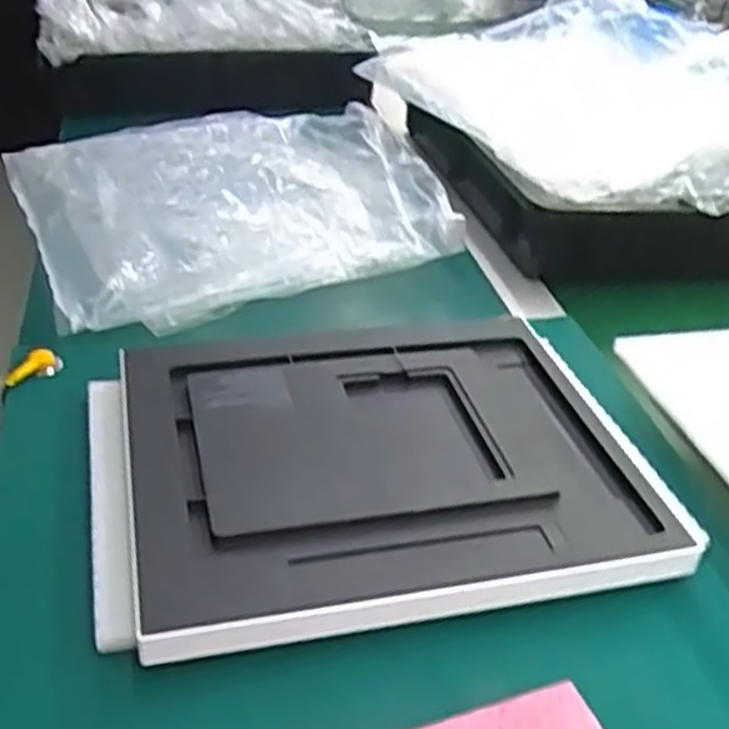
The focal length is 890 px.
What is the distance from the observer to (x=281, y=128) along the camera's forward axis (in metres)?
0.965

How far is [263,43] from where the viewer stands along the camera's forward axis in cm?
107.4

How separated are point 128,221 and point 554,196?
37.9 centimetres

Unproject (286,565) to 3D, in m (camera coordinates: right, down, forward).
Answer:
(-0.041, 0.106, 0.474)

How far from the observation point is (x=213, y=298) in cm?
70.3

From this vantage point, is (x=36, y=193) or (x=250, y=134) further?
(x=250, y=134)

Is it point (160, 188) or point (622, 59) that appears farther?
point (622, 59)

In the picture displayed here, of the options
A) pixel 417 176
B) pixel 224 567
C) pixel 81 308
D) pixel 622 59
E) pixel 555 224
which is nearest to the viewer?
pixel 224 567

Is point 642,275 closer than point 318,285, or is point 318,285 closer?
point 318,285

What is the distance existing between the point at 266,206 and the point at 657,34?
447 millimetres

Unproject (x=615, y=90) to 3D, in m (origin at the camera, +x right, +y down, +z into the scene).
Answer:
(0.326, -0.356, 1.153)

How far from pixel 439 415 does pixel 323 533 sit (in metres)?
0.135

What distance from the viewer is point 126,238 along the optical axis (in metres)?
0.774

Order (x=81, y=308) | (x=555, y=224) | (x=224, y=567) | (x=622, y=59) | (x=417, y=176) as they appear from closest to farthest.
(x=224, y=567)
(x=81, y=308)
(x=555, y=224)
(x=417, y=176)
(x=622, y=59)

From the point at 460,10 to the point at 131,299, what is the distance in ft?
3.421

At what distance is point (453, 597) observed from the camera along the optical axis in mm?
459

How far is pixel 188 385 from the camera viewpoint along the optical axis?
0.590 m

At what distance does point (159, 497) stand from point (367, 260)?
0.323 metres

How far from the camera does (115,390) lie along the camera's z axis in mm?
602

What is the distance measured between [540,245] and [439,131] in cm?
24.2

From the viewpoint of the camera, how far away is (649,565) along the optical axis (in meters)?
0.485

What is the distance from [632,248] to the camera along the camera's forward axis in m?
0.796

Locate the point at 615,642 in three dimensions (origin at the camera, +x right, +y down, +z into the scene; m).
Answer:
(0.134, 0.148, 0.484)
